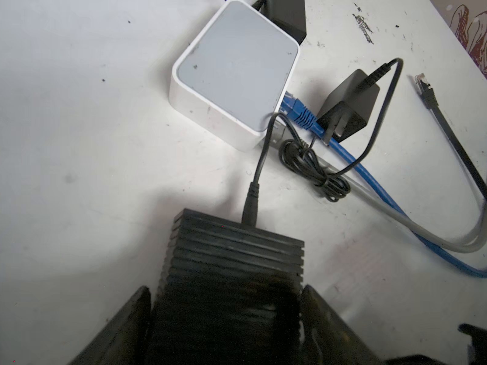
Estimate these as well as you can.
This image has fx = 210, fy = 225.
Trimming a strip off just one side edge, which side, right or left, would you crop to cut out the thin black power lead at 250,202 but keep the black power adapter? left
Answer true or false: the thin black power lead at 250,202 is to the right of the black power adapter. false
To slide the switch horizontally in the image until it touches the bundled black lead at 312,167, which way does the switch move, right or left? right
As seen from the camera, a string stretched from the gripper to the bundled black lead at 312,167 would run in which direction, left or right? right
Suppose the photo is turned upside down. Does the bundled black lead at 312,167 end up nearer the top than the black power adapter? yes
